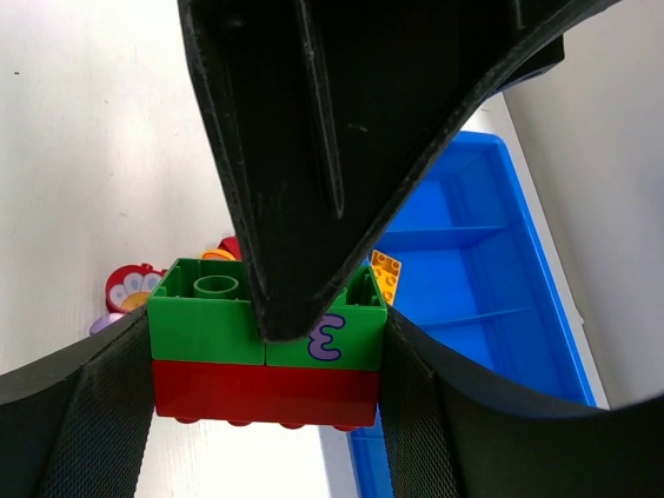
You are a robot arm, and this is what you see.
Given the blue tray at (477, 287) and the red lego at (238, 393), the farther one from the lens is the blue tray.
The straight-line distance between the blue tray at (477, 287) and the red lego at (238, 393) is 41 centimetres.
